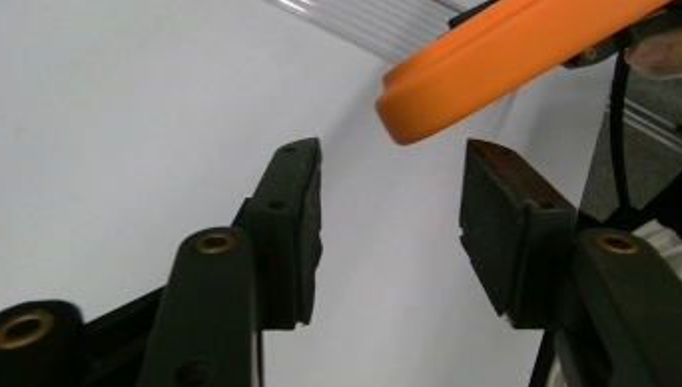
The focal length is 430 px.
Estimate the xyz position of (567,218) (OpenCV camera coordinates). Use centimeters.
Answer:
(4.0, 0.4, 7.5)

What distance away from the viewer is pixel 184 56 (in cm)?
32.2

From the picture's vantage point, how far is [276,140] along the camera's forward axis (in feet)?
0.999

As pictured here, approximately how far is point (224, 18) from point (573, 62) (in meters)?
0.261

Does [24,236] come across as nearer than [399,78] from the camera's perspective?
No

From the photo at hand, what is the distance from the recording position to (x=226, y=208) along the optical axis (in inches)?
11.09

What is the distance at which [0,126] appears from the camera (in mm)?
285

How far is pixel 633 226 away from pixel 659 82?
3.061 ft

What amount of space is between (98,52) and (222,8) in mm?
96

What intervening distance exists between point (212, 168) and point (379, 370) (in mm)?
165

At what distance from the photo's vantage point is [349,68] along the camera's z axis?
0.336 m

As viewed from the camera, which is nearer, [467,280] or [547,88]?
[467,280]

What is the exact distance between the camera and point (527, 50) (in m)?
0.072

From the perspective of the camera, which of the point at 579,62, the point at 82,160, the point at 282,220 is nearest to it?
the point at 282,220

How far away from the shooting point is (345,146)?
30.9 cm

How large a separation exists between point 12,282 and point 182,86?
6.13 inches

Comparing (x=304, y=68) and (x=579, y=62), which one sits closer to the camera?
(x=579, y=62)

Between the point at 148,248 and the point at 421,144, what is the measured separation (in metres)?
0.195

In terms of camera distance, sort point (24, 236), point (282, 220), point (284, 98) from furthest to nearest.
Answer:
1. point (284, 98)
2. point (24, 236)
3. point (282, 220)

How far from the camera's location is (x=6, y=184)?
27.2 cm

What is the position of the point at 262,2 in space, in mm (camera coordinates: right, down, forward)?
(-64, -156, 352)

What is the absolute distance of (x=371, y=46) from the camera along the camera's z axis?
34.6cm

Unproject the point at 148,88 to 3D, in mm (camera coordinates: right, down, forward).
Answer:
(-135, -74, 309)
